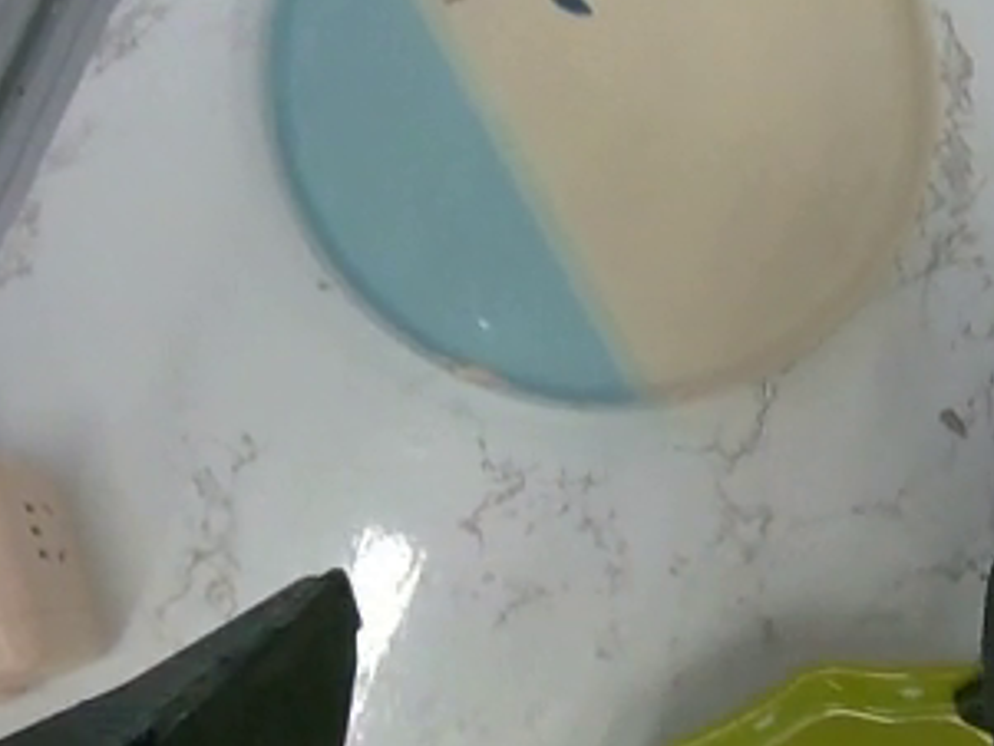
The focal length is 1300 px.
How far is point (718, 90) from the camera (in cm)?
41.1
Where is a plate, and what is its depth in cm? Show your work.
Pixel: (605, 87)
Opposite edges: (272, 80), (932, 80)
Size in the image = 932 - 272 = 660 px
Actual size: about 20.9 cm
Distance = focal length * actual size / size in the image = 1300 * 20.9 / 660 = 41.2 cm
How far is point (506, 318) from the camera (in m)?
0.394
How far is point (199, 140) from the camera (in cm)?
39.2
